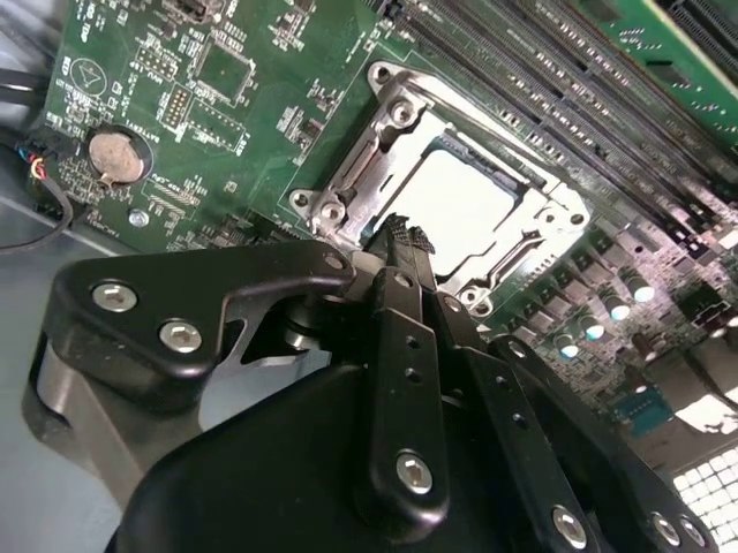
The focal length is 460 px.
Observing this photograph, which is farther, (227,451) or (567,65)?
(567,65)

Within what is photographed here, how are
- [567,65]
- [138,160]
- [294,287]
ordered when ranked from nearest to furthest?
[294,287] < [567,65] < [138,160]

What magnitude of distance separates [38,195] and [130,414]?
161 mm

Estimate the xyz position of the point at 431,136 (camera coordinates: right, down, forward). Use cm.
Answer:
(2.2, -4.8, 15.8)

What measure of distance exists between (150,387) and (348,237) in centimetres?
12.3

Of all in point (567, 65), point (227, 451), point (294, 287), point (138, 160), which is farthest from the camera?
point (138, 160)

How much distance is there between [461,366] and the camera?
0.321ft

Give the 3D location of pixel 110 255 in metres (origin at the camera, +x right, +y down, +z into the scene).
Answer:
(-0.108, -0.008, 0.192)

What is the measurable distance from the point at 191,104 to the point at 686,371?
9.32 inches

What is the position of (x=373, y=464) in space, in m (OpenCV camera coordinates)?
(0.001, 0.025, 0.061)

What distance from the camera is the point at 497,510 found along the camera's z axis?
7.0 cm

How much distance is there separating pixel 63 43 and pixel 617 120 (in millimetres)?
191

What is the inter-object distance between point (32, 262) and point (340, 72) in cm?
13.4

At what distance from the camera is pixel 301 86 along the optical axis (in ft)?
0.516

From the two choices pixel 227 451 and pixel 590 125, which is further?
pixel 590 125

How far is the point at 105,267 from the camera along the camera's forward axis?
0.074m

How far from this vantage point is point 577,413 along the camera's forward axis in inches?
3.97

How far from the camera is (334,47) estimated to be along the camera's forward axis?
15.0 cm

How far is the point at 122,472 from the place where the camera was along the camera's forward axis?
0.063 metres

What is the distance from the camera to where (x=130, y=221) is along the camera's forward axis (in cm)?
18.9

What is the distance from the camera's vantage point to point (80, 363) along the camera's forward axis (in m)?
0.068

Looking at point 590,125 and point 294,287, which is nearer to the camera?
point 294,287

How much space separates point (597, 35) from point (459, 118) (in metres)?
0.048
